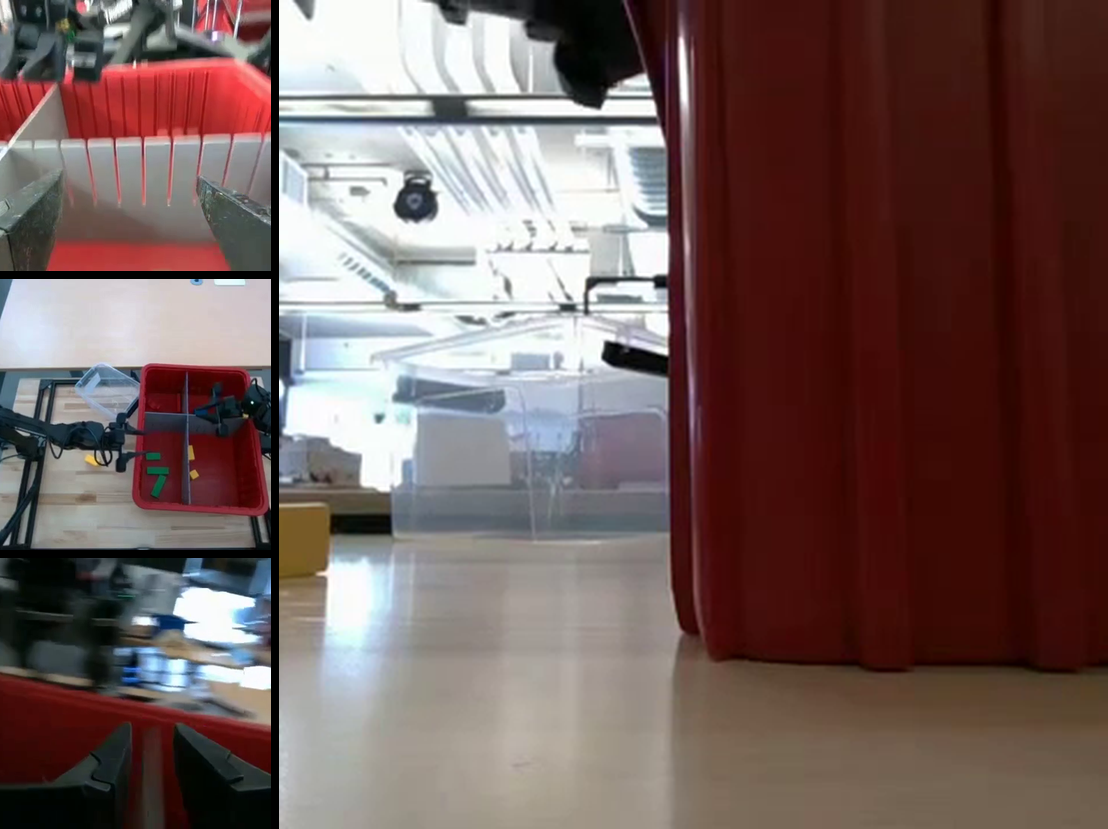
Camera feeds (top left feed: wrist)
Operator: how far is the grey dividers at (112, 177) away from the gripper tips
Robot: approximately 191 millimetres
